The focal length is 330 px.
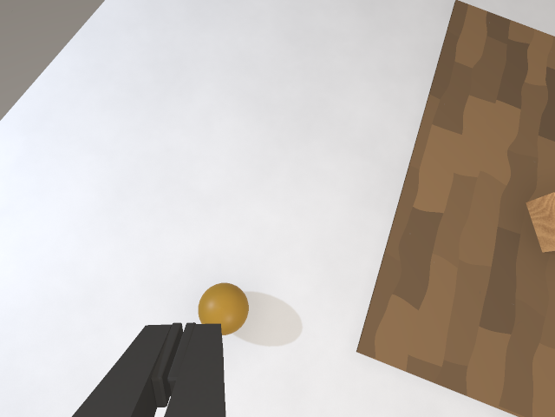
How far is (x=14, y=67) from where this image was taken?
49.82 inches

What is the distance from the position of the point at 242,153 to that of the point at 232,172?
0.022 meters

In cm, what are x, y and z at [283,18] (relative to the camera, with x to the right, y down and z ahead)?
(0.6, -21.3, 37.5)

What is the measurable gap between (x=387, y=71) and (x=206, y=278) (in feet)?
0.951

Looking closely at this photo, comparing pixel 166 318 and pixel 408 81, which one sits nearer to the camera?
pixel 166 318

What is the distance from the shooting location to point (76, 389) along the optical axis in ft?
0.844

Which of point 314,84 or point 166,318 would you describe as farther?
point 314,84

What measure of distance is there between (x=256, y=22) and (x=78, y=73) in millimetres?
193

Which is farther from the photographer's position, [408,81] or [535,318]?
[408,81]

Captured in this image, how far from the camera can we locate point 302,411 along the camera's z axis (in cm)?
26.7

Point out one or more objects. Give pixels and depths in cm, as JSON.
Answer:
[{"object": "ball", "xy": [224, 307], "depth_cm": 24.6}]

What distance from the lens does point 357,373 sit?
278 millimetres

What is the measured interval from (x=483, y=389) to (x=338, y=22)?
39.3 cm

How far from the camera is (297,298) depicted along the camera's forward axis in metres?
0.291

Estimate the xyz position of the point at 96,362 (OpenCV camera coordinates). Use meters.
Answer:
(-0.143, 0.122, 0.264)

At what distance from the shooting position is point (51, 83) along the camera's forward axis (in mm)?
327

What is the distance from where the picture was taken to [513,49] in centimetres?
38.9

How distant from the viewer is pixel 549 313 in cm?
30.5
